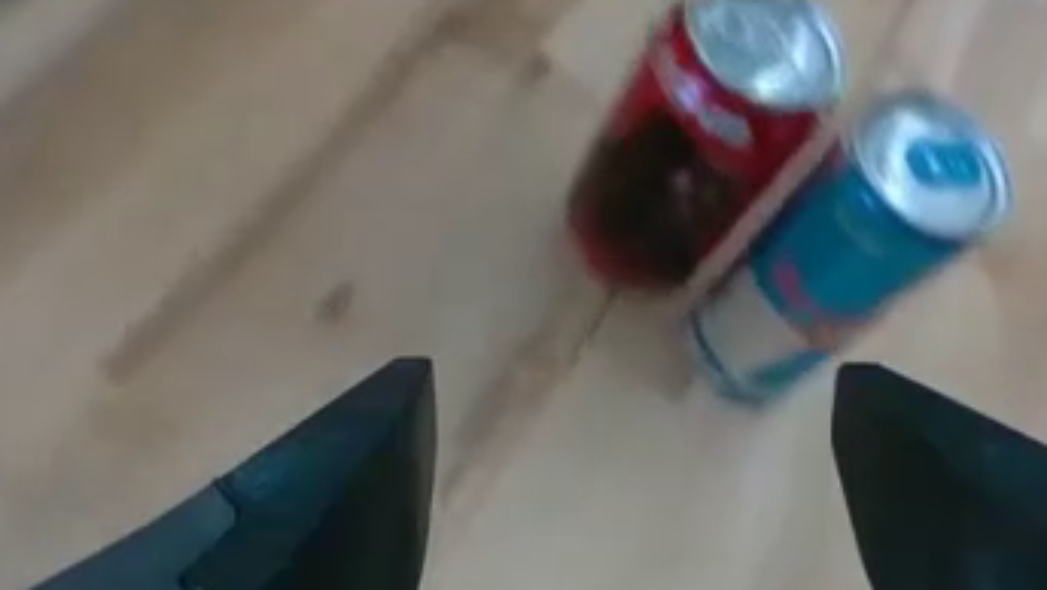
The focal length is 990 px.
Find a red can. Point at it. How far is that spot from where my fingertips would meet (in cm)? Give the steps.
Where the fingertips would meet: at (638, 404), depth ≈ 11.0 cm
Red can: at (731, 95), depth ≈ 29.6 cm
Ahead = object depth − fingertip depth = 29.6 − 11.0 = 18.6 cm
Right of the fingertips ≈ 4.5 cm
Down from the fingertips ≈ -6.0 cm
Straight-line distance = √(ahead² + right² + down²) = √(18.6² + 4.5² + (-6.0)²) = 20.1 cm
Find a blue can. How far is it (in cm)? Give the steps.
Location: (908, 193)
Edge pixels: (791, 201), (890, 300)
Span in the image = √((890 − 791)² + (300 − 201)²) = 140 px
Physical span ≈ 4.2 cm
Distance from the camera = focal length × physical span ÷ span in the image = 990 × 4.2 ÷ 140 = 29.7 cm
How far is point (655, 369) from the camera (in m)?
0.380
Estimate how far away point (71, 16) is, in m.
0.390
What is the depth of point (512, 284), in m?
0.383
